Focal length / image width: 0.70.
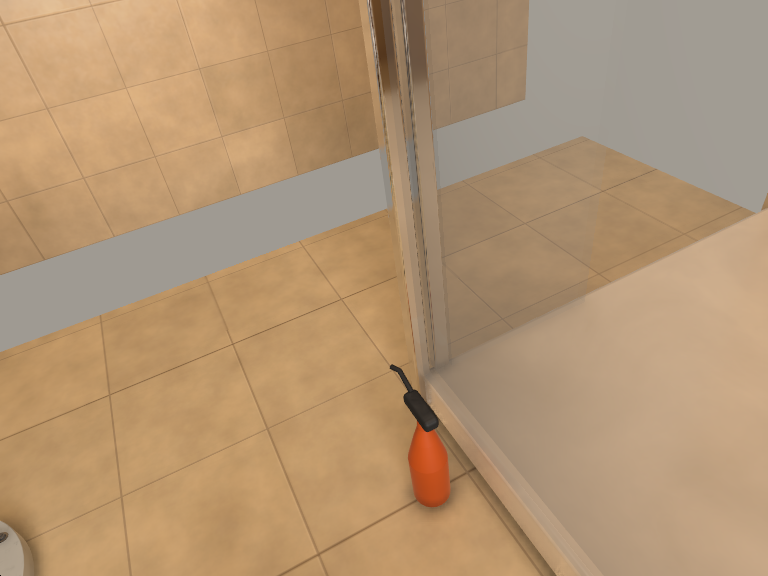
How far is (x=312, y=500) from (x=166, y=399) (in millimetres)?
612

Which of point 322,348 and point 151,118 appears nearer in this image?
point 322,348

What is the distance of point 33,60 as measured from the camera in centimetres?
199.8

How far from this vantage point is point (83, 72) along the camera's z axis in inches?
82.17

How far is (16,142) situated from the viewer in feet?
6.918

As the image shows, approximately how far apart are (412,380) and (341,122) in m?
1.637

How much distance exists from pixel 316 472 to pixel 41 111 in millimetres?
1773

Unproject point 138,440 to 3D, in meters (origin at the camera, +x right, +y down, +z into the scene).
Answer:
(-0.700, 0.435, 1.546)

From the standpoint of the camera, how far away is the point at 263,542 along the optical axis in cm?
126.7

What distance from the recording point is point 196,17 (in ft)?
7.089

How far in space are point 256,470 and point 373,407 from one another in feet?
1.160

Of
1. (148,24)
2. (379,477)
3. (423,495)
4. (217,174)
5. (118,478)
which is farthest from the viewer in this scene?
(217,174)

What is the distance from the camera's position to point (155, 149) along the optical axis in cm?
235.2

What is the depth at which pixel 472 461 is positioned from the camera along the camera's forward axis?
52.55 inches

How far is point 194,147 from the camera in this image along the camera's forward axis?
242.2 cm

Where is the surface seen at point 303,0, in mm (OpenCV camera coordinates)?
(-342, -1223, 2306)

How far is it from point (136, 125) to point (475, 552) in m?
2.069

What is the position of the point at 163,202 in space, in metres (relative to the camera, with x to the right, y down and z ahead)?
(-1.012, -0.392, 2.489)

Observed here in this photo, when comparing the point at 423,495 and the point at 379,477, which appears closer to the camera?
the point at 423,495

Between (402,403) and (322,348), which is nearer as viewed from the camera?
(402,403)

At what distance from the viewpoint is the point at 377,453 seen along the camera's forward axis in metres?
1.415

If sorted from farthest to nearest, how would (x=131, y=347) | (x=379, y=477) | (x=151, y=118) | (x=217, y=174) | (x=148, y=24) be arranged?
(x=217, y=174) > (x=151, y=118) > (x=148, y=24) > (x=131, y=347) > (x=379, y=477)

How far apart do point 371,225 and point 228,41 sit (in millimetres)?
969
